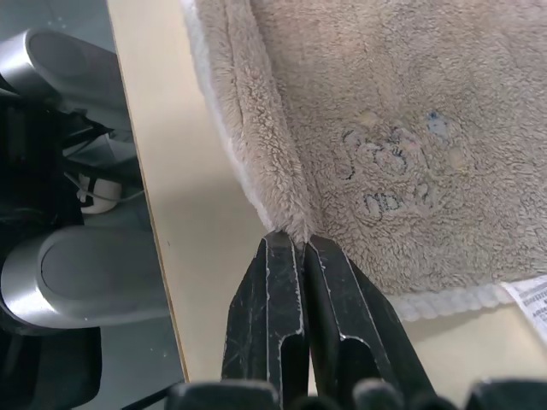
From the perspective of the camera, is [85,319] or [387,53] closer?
[387,53]

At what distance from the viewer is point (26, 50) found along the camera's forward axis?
0.322 meters

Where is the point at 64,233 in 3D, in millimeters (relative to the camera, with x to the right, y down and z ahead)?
(-177, 25, 289)

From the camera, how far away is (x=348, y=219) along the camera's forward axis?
0.108 meters

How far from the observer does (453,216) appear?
0.109 metres

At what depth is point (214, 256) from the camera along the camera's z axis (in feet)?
0.506

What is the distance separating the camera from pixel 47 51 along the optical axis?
33.8cm

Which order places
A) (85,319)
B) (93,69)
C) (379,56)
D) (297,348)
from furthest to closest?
(93,69) → (85,319) → (379,56) → (297,348)

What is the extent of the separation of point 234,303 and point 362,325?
25mm

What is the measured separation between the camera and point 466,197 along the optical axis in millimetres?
110

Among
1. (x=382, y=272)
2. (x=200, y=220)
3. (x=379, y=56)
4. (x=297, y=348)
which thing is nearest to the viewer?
(x=297, y=348)

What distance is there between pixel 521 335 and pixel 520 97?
0.089 metres

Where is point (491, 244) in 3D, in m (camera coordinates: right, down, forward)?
(0.072, 0.013, 0.110)

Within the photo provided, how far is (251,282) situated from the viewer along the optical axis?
7.0 centimetres

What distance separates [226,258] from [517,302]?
11.4 cm

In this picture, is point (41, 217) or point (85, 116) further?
point (85, 116)

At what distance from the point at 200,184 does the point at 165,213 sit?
0.022m

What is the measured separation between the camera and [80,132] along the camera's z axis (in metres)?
0.402

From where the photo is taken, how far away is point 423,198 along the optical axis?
11.0cm

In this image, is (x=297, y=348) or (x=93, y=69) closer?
(x=297, y=348)

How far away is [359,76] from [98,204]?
1014mm

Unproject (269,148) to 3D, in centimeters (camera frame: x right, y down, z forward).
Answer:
(0.0, -1.6, 9.4)

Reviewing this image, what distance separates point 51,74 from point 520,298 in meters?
0.411
